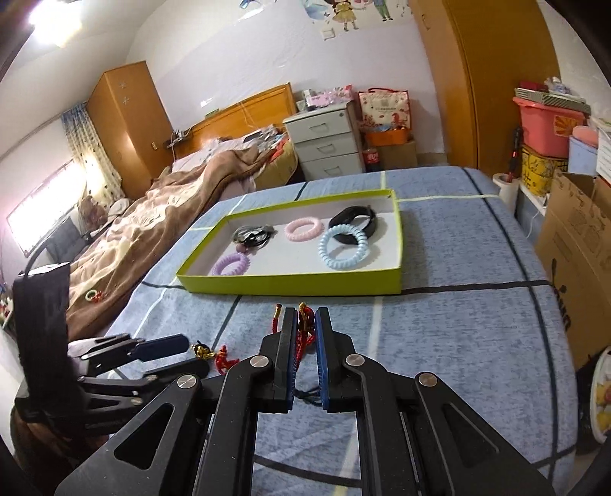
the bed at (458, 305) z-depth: 165 mm.
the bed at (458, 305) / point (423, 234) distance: 106 mm.
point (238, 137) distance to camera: 1785 mm.
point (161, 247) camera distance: 645 mm.
